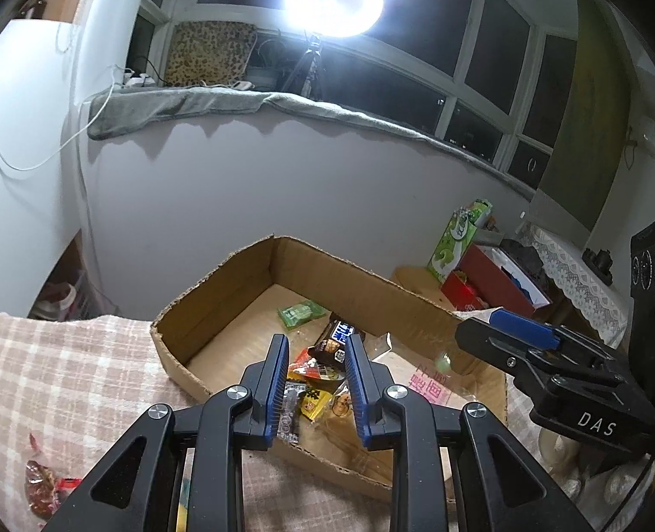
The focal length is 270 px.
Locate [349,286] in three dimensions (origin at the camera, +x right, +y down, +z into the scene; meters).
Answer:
(0.022, 0.020, 0.262)

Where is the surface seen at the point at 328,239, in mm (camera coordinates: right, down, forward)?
(3, -73, 721)

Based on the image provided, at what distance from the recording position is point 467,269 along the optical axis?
777mm

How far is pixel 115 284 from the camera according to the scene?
1.906ft

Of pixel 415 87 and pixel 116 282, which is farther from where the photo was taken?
pixel 415 87

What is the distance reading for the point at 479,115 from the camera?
1.382 m

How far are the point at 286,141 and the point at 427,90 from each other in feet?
4.053

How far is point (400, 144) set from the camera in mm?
611

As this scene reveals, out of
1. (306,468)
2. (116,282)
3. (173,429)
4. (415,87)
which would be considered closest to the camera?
(173,429)

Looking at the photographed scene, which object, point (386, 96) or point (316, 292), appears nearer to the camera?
point (316, 292)

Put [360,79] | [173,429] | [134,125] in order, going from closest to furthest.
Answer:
[173,429], [134,125], [360,79]

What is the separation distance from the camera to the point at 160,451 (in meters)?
0.046

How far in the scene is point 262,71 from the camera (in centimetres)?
81.8

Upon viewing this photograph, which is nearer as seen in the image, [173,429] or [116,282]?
[173,429]

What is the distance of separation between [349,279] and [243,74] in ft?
3.595

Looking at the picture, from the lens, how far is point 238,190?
1.842 ft

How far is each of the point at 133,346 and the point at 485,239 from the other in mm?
946

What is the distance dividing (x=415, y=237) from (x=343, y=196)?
30.7cm

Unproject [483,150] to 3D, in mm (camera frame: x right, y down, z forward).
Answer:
(1169, -861, 1595)

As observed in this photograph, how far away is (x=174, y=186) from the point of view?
50.3 cm

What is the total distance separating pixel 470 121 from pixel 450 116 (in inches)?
8.18

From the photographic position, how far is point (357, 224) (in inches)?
28.38

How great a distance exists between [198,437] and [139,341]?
192mm
